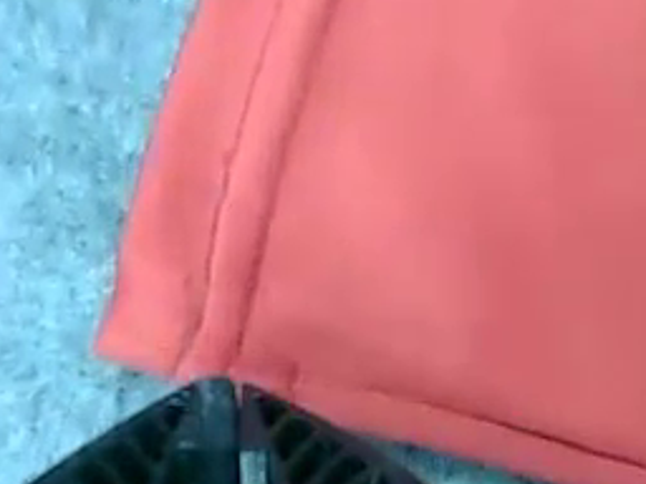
1. Camera-to-point at x=82, y=371 range?
6.1 inches
2. Looking at this photo, what's the depth of the point at x=124, y=359?
6.0 inches
3. What's the straight distance from the point at x=124, y=359 over to the point at x=82, y=371?
0.3 inches
4. Camera-to-point at x=157, y=386 range?
6.2 inches
5. The point at x=205, y=23 is how far from the camera?
6.0 inches
6. Estimate the distance from the camera to the point at x=521, y=253.
6.0 inches
7. I want to know how far the point at x=64, y=202 is from the camera.
6.1 inches
